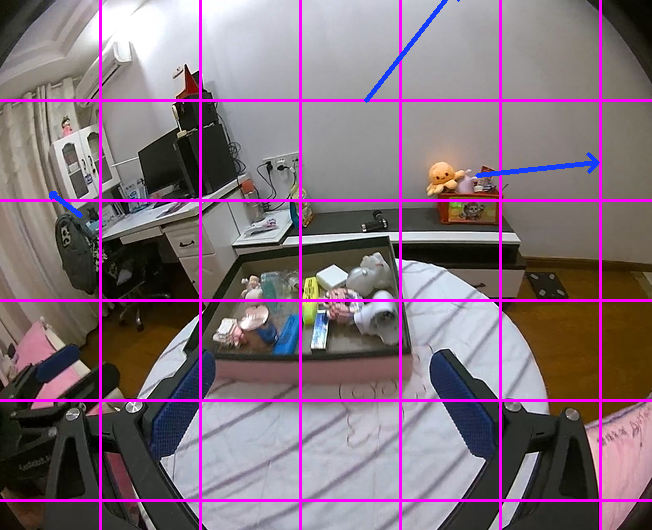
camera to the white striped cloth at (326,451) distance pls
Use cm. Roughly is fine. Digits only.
21
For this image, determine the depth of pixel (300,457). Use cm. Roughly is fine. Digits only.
20
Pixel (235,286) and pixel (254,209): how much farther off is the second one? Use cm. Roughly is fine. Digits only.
105
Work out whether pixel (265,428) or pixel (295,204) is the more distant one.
pixel (295,204)
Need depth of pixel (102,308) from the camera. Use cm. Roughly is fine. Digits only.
178
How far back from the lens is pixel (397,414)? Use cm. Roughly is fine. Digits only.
23
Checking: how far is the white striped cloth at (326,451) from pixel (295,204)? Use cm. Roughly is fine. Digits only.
125
